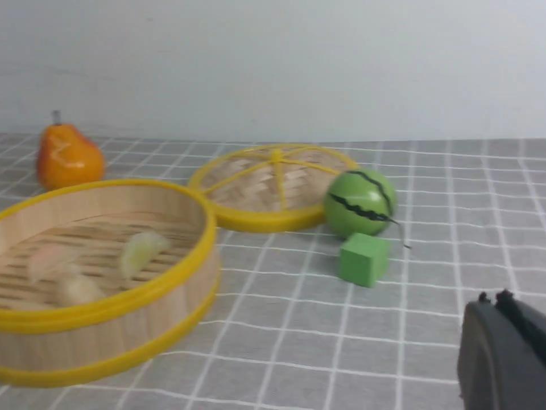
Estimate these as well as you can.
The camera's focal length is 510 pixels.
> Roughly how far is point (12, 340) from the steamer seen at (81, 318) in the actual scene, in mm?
54
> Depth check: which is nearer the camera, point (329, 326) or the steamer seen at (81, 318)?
steamer seen at (81, 318)
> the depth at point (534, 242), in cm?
51.9
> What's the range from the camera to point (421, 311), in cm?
43.8
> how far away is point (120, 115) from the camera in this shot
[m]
0.849
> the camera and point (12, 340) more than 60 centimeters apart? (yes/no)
no
